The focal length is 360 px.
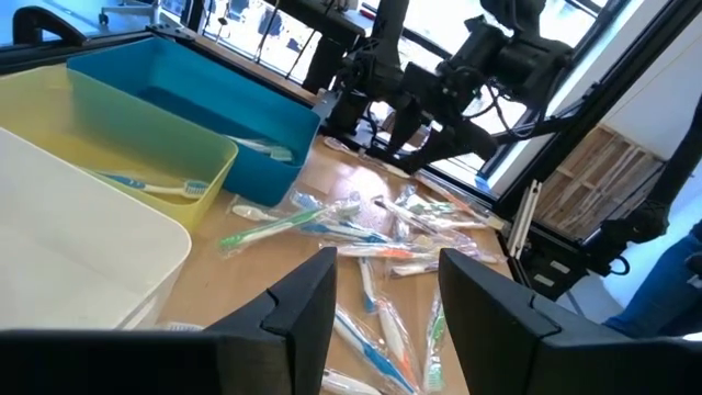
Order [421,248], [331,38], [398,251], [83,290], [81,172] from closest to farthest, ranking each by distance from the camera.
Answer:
1. [81,172]
2. [83,290]
3. [398,251]
4. [421,248]
5. [331,38]

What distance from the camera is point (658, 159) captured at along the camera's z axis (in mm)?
3111

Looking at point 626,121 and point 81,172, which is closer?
point 81,172

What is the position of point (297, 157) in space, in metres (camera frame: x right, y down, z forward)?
(-0.082, -0.063, 0.517)

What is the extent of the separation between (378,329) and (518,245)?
15.48 inches

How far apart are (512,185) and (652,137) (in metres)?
3.183

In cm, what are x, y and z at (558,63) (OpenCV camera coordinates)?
(23.3, -15.7, 40.1)

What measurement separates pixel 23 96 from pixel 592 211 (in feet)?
13.419

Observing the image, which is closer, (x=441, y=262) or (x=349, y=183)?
(x=441, y=262)

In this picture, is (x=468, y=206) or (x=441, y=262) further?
(x=468, y=206)

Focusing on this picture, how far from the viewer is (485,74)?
0.443 m

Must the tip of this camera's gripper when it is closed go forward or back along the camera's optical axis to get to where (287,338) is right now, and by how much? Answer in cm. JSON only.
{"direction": "back", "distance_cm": 5.2}

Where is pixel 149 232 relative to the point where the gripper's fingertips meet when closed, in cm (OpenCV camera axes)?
(-14.9, 0.2, 12.9)

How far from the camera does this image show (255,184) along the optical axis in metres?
0.401

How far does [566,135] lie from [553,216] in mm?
3370

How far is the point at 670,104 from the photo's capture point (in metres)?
2.784

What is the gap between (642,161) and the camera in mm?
3142

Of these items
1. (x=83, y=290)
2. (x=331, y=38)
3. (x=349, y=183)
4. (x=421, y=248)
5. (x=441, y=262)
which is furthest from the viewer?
(x=331, y=38)

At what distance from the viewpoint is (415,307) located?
1.316ft

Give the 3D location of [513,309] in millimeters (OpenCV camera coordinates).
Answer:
(30, 21, 67)

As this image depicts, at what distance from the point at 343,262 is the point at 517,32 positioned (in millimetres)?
340

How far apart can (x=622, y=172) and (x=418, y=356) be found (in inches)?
148.33

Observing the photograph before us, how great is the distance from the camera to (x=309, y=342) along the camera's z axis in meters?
0.071

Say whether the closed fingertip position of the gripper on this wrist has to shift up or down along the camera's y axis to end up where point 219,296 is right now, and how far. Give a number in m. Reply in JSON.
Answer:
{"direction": "down", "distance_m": 0.062}

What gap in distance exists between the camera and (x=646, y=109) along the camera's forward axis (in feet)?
9.336

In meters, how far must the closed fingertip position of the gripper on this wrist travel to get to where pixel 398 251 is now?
0.339

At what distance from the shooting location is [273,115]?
53.7 centimetres
